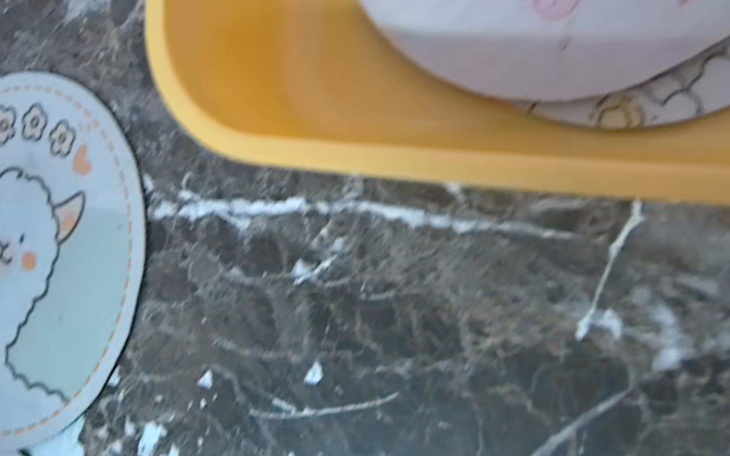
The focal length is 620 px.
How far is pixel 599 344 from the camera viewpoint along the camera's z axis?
0.697 feet

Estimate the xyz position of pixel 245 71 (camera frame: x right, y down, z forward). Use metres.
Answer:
(-0.044, -0.055, 0.227)

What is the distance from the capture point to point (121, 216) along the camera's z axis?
29.6 cm

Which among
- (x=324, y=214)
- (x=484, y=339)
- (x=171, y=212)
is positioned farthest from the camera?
(x=171, y=212)

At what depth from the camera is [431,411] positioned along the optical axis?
0.769 feet

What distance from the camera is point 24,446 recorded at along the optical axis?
0.310m

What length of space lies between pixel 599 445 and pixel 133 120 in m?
0.239

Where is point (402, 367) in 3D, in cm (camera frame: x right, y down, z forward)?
(1.4, 4.8, 23.9)

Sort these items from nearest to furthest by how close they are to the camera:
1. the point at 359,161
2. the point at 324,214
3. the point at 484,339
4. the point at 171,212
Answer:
1. the point at 359,161
2. the point at 484,339
3. the point at 324,214
4. the point at 171,212

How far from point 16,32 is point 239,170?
0.554ft

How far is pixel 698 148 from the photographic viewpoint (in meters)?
0.196

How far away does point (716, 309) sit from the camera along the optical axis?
199 millimetres

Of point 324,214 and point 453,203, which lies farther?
point 324,214

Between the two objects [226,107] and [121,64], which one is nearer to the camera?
[226,107]

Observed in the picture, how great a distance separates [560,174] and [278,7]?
0.473ft

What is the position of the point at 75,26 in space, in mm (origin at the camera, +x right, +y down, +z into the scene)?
(-151, -99, 319)

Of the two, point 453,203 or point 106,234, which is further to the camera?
point 106,234

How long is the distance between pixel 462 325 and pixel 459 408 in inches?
1.07

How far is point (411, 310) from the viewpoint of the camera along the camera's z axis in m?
0.239

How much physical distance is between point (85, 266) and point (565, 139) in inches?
8.94

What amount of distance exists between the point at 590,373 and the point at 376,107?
0.380 feet

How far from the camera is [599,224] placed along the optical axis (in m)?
0.213

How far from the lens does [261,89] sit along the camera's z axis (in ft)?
0.767
